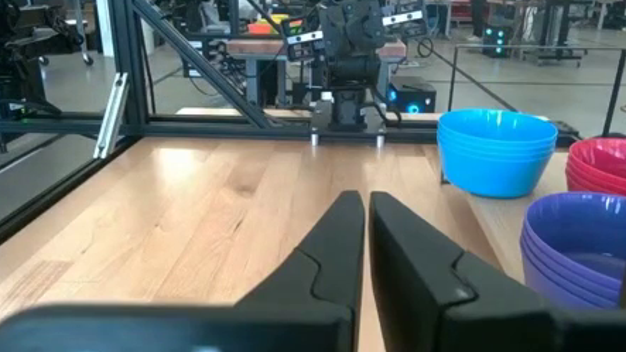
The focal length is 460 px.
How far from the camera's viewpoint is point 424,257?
0.074 meters

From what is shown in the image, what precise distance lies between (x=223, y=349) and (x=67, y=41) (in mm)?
1156

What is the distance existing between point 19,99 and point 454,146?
2.568ft

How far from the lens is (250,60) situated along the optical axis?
2.006 metres

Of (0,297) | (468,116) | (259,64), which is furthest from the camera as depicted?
(259,64)

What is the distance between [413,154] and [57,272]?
19.52 inches

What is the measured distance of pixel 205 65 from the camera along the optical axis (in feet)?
2.533

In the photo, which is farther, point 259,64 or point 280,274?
point 259,64

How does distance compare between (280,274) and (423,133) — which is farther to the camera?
(423,133)

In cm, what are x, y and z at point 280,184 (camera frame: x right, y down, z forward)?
(-4.3, 1.1, 62.2)

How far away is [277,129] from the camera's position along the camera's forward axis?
79.9cm

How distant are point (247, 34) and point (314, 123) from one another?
155.3cm

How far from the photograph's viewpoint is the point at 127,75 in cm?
78.4

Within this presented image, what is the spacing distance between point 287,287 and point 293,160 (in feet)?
2.111

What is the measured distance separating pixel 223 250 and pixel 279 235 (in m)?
0.061

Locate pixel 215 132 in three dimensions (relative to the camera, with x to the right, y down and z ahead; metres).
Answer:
(-0.173, -0.079, 0.818)

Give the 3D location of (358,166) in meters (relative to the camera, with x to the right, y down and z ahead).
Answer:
(0.066, -0.015, 0.674)

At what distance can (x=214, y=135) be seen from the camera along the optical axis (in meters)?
0.819

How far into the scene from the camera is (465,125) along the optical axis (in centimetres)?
54.9

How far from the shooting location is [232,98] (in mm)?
790

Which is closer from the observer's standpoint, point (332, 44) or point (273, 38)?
point (332, 44)

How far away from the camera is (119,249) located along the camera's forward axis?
48.0cm

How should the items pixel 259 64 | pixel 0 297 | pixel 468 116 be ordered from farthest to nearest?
pixel 259 64, pixel 468 116, pixel 0 297
